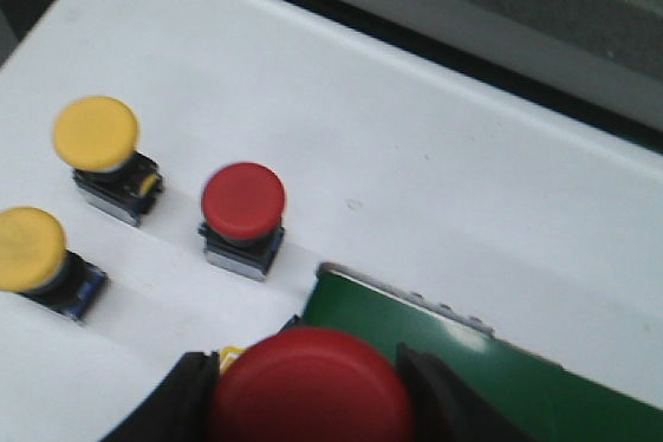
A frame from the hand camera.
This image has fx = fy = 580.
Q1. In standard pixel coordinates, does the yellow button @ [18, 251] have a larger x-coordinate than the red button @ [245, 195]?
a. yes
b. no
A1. b. no

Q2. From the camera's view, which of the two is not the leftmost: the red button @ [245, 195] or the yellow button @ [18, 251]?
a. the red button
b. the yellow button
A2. a. the red button

